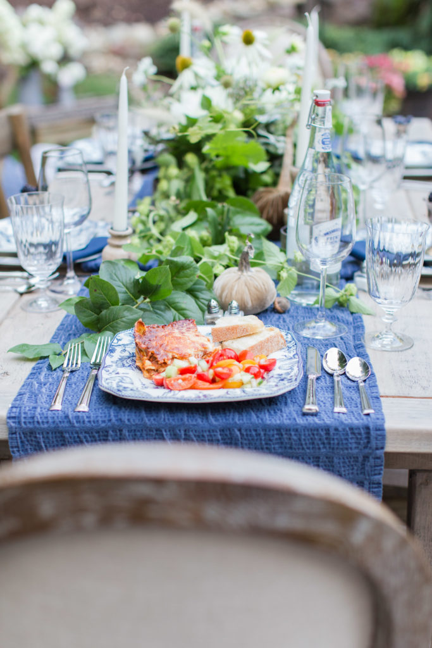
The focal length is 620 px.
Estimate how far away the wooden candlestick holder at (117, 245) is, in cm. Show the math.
Opposite edges: (101, 255), (135, 255)
True size: about 6.4 cm
Size in the image = 135 - 101 = 34 px
Distance from the camera = focal length * true size / size in the image = 620 * 6.4 / 34 = 116.7 cm
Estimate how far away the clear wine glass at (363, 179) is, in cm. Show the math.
Opposite edges: (367, 115), (360, 239)
True size: about 29.4 cm
Size in the image = sqrt((367 - 360)^2 + (239 - 115)^2) = 124 px
Distance from the camera = focal length * true size / size in the image = 620 * 29.4 / 124 = 147.0 cm
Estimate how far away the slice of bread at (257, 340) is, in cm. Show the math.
Opposite edges: (223, 348), (277, 328)
True size: about 7.6 cm
Size in the image = sqrt((277 - 223)^2 + (348 - 328)^2) = 58 px
Distance from the camera = focal length * true size / size in the image = 620 * 7.6 / 58 = 81.2 cm
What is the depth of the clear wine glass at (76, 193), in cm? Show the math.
Opposite edges: (57, 148), (75, 294)
True size: about 29.8 cm
Size in the image = sqrt((75 - 57)^2 + (294 - 148)^2) = 147 px
Distance from the camera = focal length * true size / size in the image = 620 * 29.8 / 147 = 125.7 cm
